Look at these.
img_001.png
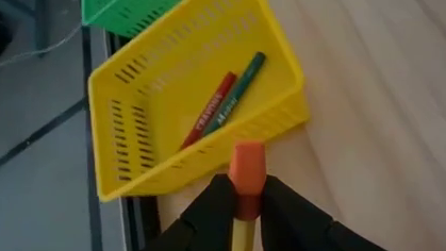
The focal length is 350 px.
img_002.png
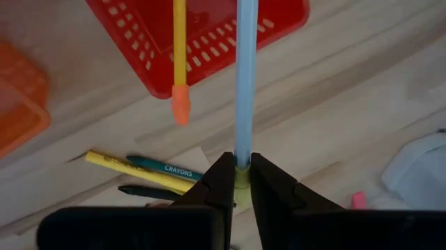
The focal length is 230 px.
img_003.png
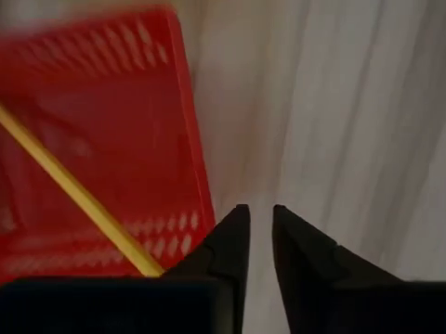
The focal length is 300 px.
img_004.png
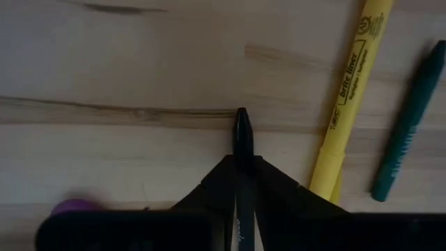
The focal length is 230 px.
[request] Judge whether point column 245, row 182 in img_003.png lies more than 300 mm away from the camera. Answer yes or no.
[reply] No.
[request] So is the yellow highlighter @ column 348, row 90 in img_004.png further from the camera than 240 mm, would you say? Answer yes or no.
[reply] No.
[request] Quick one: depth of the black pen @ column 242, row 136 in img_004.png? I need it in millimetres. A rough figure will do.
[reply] 104
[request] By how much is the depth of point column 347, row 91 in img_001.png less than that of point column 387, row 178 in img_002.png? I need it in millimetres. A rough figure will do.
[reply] 147
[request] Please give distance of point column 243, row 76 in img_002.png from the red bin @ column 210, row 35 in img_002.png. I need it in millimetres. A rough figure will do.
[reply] 95
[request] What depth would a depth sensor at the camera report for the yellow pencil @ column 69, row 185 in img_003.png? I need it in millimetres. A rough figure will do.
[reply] 152
